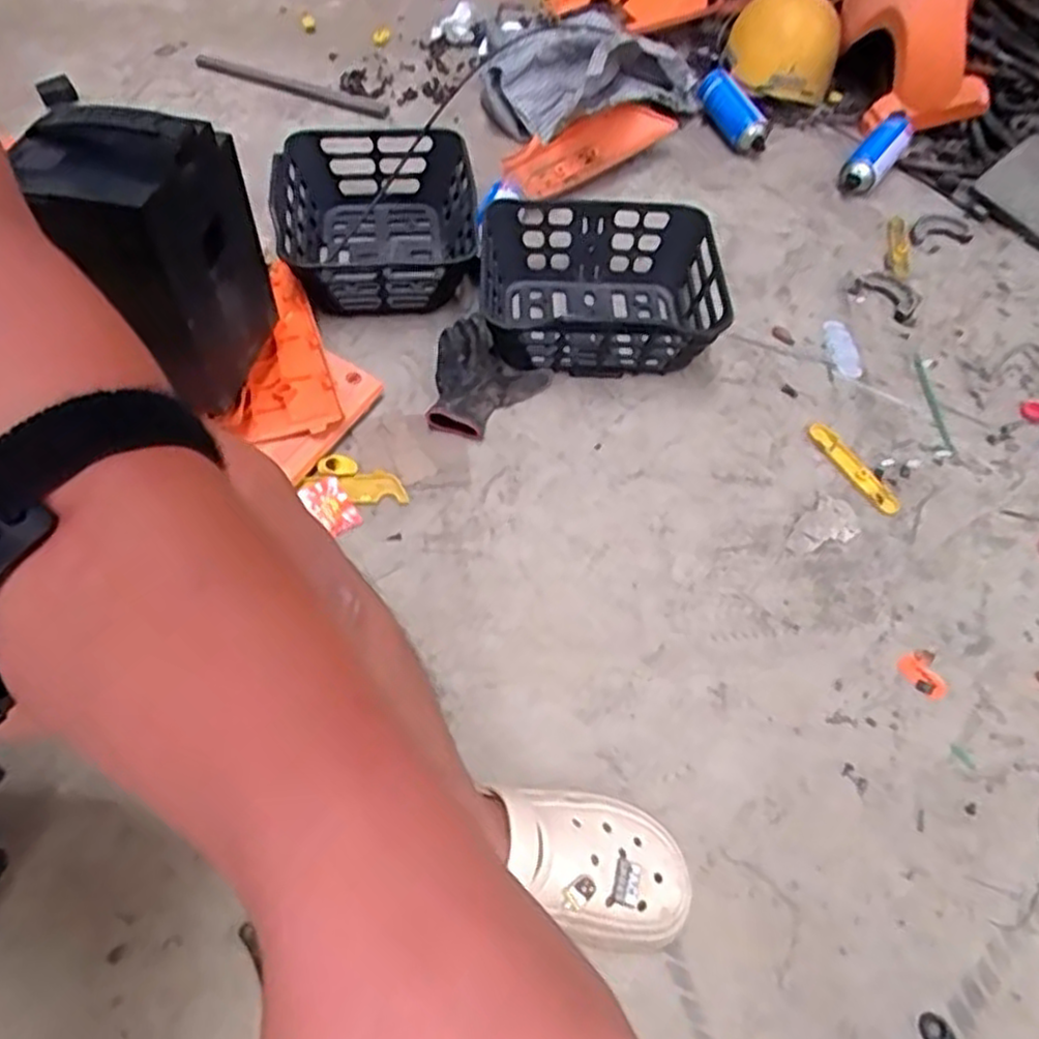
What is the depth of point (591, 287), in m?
0.993
